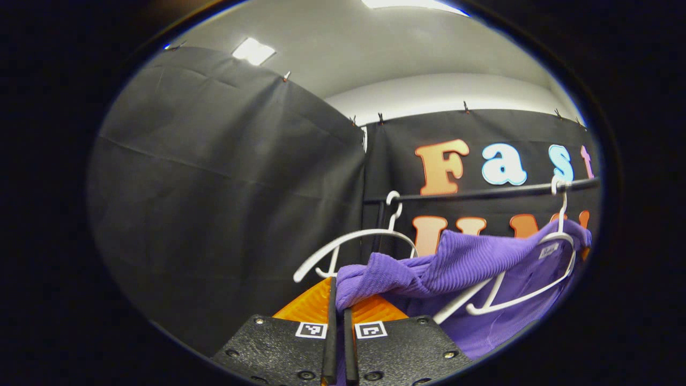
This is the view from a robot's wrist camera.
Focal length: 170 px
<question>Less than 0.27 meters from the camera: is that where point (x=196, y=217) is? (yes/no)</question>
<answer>No.</answer>
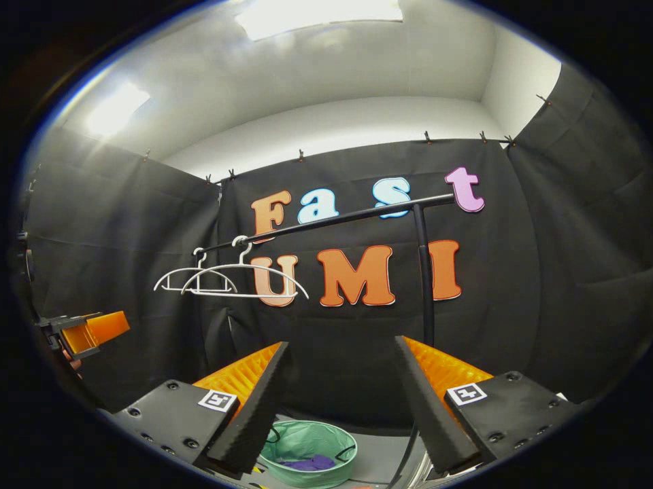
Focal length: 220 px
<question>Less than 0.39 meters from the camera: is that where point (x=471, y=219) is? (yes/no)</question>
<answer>No.</answer>
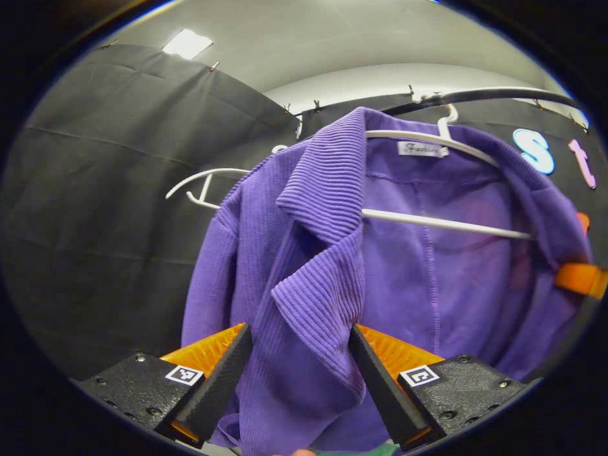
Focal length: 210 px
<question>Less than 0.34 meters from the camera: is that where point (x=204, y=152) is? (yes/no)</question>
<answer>No.</answer>
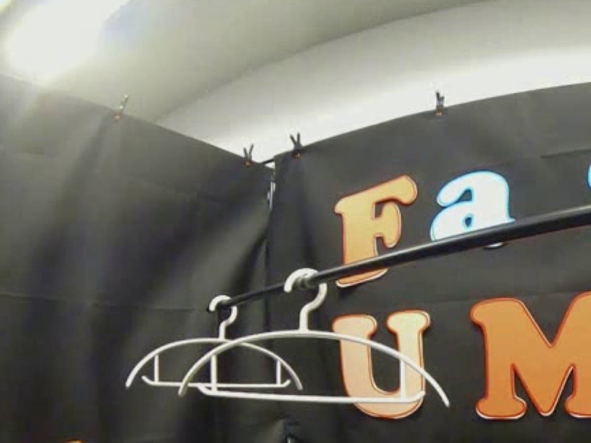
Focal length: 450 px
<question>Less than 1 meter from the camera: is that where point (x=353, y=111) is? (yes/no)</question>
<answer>No.</answer>
